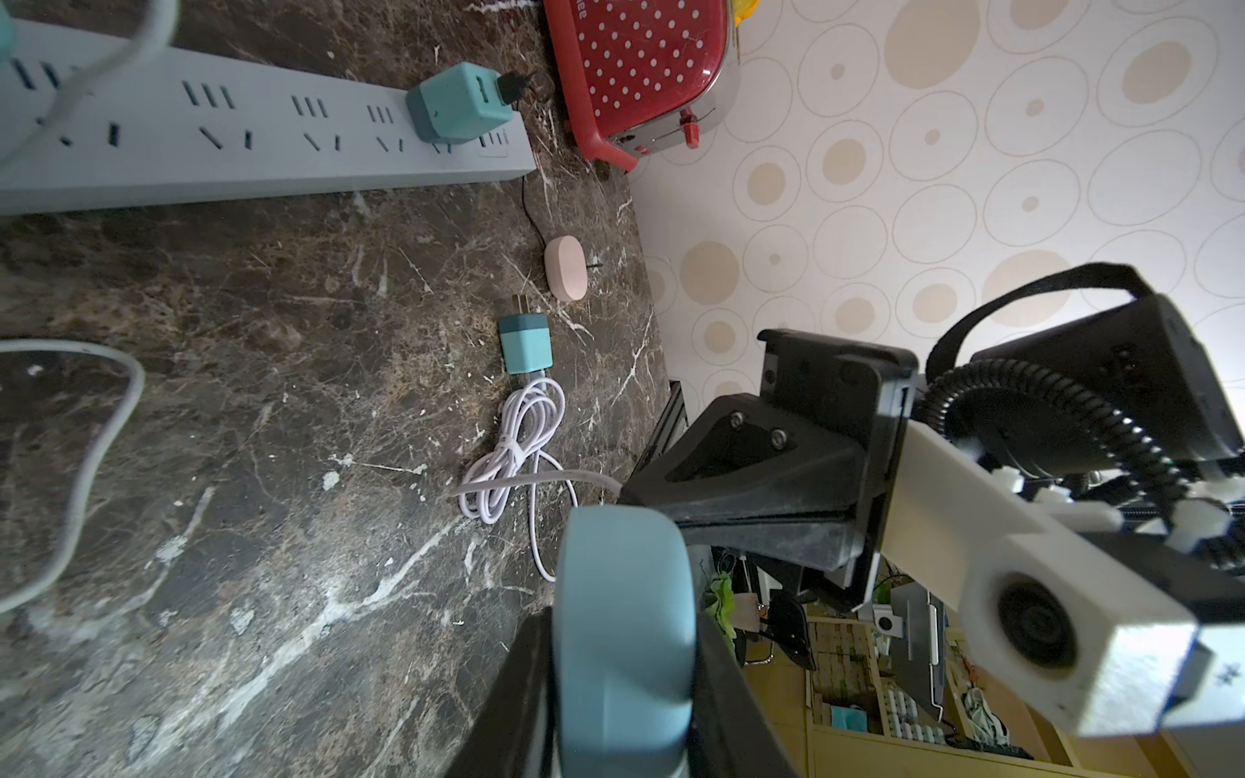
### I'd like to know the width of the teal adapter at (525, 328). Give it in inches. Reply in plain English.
It measures about 1.6 inches.

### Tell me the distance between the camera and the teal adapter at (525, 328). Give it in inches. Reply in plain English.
I'd estimate 13.8 inches.

